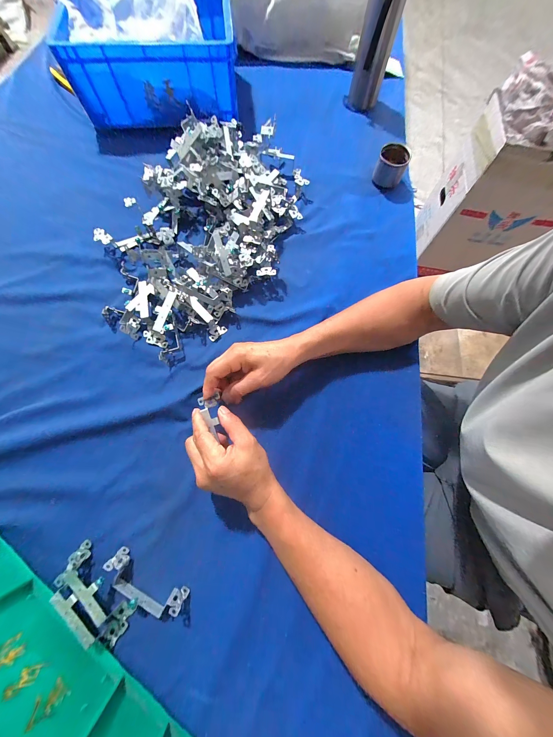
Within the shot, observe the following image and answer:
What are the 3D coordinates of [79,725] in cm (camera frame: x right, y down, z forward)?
(-18.6, 33.7, 22.3)

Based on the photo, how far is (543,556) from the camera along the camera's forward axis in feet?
0.594

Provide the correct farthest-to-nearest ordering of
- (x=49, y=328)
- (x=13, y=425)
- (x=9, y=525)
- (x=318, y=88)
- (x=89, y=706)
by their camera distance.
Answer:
(x=318, y=88) > (x=49, y=328) > (x=13, y=425) > (x=9, y=525) > (x=89, y=706)

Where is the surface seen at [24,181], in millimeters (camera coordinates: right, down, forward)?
(-515, -383, 483)

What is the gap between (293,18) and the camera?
60.9cm

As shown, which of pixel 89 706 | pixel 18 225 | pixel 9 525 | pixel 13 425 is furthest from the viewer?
pixel 18 225

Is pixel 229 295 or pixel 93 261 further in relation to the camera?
pixel 93 261

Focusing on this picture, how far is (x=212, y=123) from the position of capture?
16.48 inches

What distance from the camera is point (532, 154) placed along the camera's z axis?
67.2 cm

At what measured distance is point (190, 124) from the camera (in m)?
0.436

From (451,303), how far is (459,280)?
28 millimetres

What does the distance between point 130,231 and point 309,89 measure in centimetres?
70.9

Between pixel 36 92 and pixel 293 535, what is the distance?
3.509ft

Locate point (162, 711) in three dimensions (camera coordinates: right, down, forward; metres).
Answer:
(-0.127, 0.383, 0.264)

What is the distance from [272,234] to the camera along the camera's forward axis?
0.445m

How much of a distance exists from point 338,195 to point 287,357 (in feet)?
1.350

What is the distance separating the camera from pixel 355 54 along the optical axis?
2.080ft

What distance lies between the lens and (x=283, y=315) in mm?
421

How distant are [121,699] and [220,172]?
746 mm

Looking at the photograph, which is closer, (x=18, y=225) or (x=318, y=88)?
(x=18, y=225)

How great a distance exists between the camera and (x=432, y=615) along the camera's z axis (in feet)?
2.758

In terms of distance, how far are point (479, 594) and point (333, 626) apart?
33.1cm

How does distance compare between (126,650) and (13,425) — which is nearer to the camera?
(126,650)
